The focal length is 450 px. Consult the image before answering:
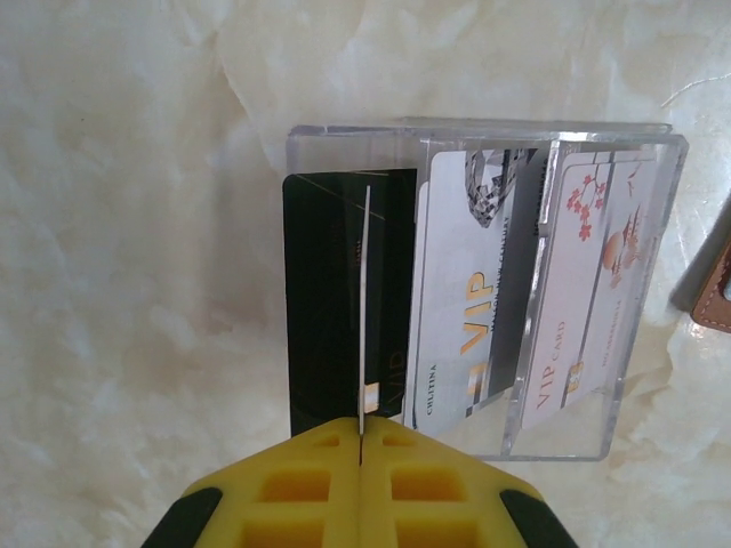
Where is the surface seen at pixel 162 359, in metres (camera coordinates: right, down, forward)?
(-0.097, 0.040, 0.222)

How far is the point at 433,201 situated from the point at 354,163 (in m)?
0.064

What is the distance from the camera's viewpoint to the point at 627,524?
20.8cm

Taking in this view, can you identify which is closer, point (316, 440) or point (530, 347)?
point (316, 440)

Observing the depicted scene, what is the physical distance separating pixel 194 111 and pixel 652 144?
6.68 inches

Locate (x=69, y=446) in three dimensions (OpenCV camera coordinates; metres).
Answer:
(-0.166, 0.097, 0.256)

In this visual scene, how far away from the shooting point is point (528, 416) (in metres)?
0.148

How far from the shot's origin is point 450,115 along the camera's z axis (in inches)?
6.37

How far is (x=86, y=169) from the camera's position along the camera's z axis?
194mm

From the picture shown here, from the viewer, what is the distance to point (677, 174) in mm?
155

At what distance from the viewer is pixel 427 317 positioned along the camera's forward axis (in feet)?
0.422

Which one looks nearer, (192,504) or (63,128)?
(192,504)

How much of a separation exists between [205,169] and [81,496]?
0.221 meters

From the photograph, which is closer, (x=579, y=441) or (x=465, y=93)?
(x=465, y=93)

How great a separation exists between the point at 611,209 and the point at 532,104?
47 millimetres

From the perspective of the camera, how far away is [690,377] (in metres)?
0.179

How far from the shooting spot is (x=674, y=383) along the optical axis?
18.1 cm

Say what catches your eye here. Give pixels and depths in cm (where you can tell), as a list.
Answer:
- clear tray [640,143]
- black card [326,285]: 12.5 cm
